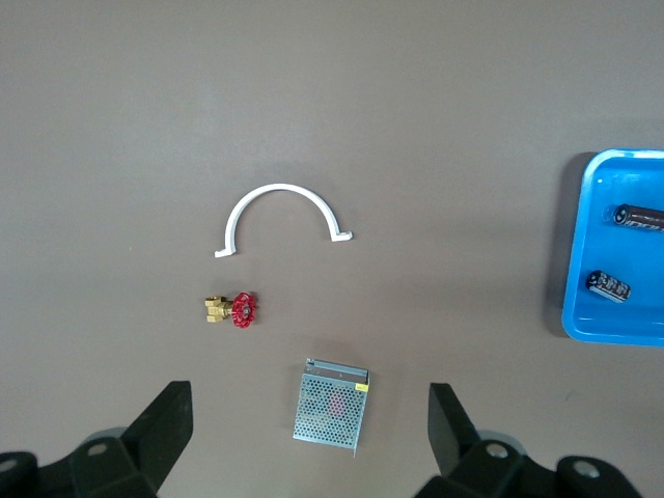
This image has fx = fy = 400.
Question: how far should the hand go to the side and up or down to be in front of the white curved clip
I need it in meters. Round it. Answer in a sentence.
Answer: Depth aside, aligning with the white curved clip needs a move of 0.01 m to the right and 0.05 m up.

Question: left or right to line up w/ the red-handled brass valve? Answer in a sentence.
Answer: The red-handled brass valve lies to the gripper's left.

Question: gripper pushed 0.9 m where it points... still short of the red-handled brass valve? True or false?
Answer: False.

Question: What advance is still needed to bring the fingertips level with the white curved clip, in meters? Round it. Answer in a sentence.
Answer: To be level with the white curved clip, the gripper must still advance 0.41 m.

